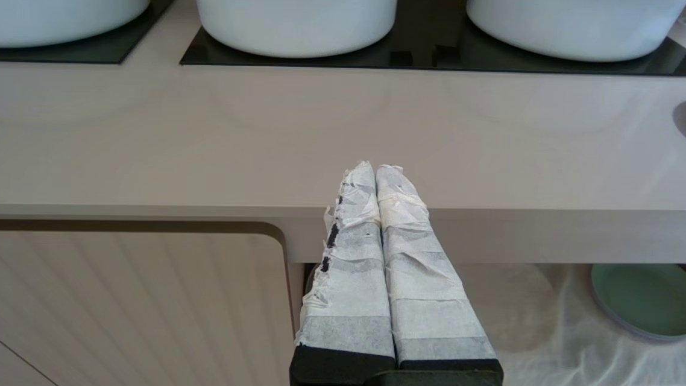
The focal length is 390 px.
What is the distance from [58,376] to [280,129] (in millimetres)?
568

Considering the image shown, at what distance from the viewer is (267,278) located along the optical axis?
1.437ft

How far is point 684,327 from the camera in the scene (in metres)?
0.738

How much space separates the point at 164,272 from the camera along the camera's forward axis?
16.94 inches

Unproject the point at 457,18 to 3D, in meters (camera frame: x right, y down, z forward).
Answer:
(0.211, -0.319, 0.726)

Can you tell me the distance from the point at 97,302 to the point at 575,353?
2.656 ft

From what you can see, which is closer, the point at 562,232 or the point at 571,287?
the point at 562,232

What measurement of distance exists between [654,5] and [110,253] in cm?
75.7

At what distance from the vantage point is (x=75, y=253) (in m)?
0.409

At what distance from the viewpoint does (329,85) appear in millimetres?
539

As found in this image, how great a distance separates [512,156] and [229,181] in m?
0.307

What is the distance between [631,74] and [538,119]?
0.230 metres

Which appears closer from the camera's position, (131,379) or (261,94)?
(261,94)

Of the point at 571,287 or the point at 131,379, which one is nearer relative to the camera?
the point at 131,379

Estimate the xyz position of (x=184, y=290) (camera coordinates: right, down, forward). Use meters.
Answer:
(-0.184, 0.113, 0.454)

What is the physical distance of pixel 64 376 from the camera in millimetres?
627

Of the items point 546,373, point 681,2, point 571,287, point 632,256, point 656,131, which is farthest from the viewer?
point 571,287

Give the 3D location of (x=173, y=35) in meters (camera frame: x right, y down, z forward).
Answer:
(-0.276, -0.257, 0.644)

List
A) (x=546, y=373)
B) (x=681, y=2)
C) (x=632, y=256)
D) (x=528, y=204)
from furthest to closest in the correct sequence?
1. (x=546, y=373)
2. (x=681, y=2)
3. (x=632, y=256)
4. (x=528, y=204)

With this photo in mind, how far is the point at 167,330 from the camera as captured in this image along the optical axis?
20.41 inches

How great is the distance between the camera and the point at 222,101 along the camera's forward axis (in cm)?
50.2

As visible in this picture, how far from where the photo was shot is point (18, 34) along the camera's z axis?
56.3 centimetres

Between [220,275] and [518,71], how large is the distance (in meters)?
0.504
